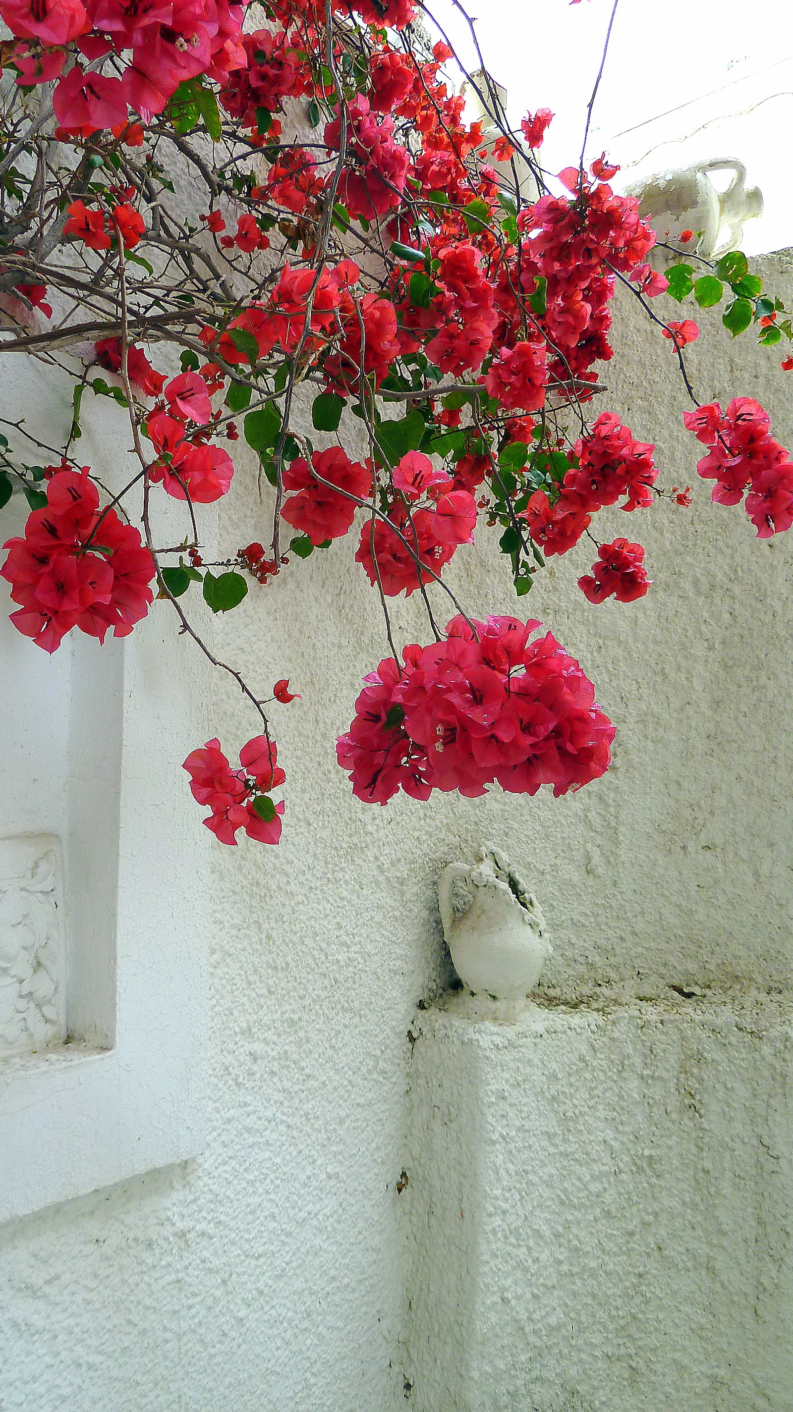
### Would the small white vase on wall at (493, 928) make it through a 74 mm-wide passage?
no

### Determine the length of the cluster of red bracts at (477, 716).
approx. 194 mm

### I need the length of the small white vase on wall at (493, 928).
approx. 225 mm

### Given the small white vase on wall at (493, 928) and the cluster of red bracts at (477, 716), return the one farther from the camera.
the small white vase on wall

